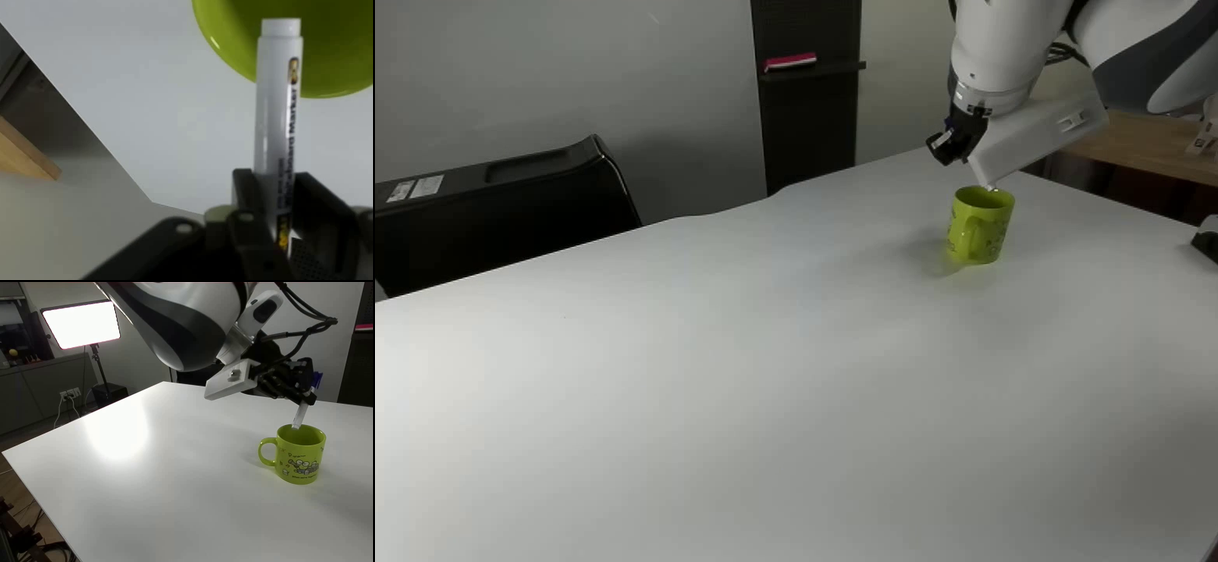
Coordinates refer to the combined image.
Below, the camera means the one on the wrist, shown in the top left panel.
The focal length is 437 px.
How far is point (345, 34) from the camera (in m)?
0.207
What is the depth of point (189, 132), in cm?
47.3
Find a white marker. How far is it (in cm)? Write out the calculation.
Position in the image: (277, 86)
Endpoints: (254, 135), (295, 137)
Span in pixels = √((295 - 254)² + (137 - 135)²) = 41 px
Actual span ≈ 1.4 cm
Distance from the camera = focal length × actual span / span in pixels = 437 × 1.4 / 41 = 14.9 cm
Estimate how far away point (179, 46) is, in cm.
36.3
